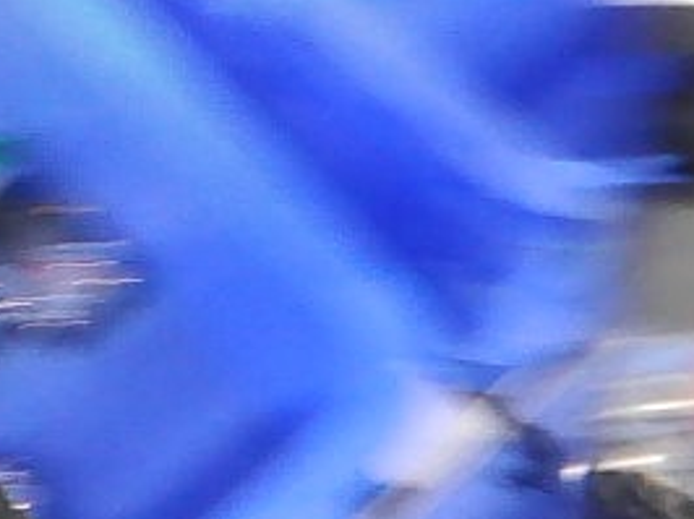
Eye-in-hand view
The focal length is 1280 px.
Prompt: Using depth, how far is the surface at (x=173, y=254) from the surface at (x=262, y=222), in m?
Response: My estimate is 0.098 m.

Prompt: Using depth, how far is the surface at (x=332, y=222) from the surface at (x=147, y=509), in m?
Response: My estimate is 0.165 m.

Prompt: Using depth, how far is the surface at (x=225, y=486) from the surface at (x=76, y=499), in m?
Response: My estimate is 0.051 m.

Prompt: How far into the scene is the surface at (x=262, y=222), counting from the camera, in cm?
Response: Roughly 33.2 cm from the viewpoint.

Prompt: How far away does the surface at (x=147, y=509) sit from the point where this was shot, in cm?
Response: It's about 43.4 cm away.

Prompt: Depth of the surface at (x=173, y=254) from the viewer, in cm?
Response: I'd say 42.2 cm.

